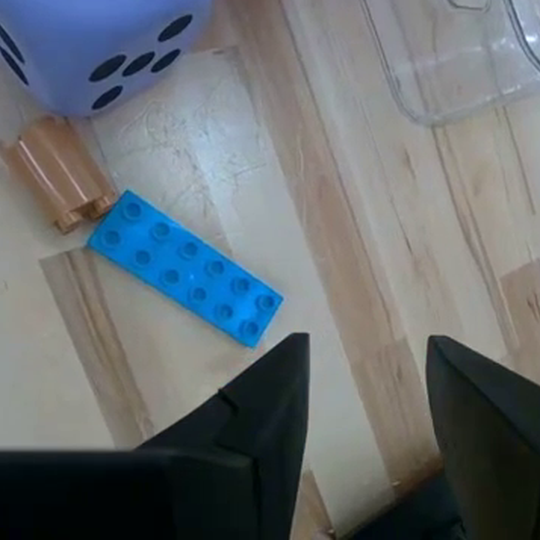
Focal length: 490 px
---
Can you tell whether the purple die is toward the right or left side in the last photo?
left
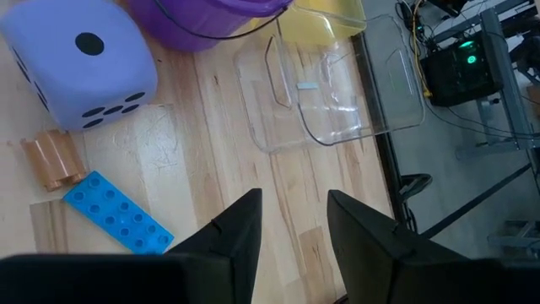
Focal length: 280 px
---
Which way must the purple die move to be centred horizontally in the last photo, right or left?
right
